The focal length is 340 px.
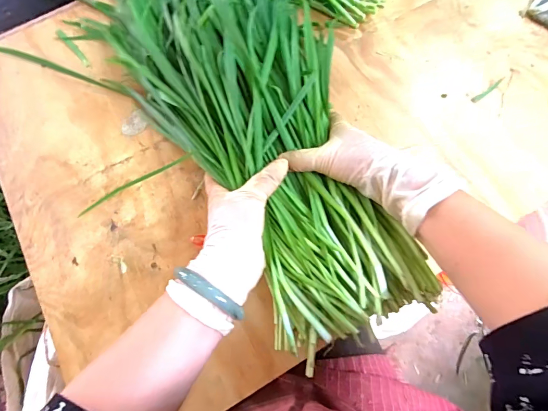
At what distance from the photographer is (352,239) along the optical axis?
307mm

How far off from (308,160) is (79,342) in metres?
0.305

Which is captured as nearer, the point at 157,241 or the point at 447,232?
the point at 447,232

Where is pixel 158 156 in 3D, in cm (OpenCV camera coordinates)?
(-14.8, -6.4, 43.2)

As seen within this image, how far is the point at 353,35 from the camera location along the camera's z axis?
0.487 meters

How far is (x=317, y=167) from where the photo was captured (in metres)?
0.323

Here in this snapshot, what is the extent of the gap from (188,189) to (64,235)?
0.155 metres

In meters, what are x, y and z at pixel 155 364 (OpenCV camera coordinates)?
(-0.084, 0.112, 0.243)

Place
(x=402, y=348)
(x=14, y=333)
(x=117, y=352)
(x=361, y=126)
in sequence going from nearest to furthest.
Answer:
1. (x=117, y=352)
2. (x=361, y=126)
3. (x=14, y=333)
4. (x=402, y=348)

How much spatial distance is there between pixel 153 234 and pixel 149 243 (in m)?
0.011

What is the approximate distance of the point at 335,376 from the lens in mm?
376

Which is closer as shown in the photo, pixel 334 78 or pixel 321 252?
pixel 321 252

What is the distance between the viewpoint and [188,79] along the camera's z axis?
0.373 meters

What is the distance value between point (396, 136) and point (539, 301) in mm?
270

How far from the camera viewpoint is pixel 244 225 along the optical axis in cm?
28.8

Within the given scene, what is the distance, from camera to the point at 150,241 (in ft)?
1.294

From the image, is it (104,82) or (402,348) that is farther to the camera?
(402,348)

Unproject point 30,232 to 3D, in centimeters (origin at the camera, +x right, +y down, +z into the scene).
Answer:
(-29.4, 3.2, 40.2)

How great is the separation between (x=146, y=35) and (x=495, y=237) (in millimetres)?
432

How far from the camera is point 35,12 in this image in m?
0.559

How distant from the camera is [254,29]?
1.261ft

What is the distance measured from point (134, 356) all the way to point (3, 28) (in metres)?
0.608

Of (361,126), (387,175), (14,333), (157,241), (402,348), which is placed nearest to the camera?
(387,175)
